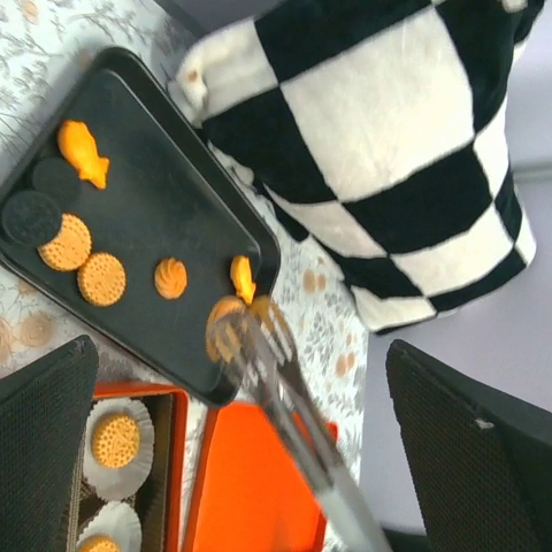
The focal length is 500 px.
### After spinning the image a full circle, would the round cookie at x=66, y=252 lie left or right of centre?
left

### Would pulling the black tray at x=170, y=209 to the right bring it closer to the centre of the photo?
yes

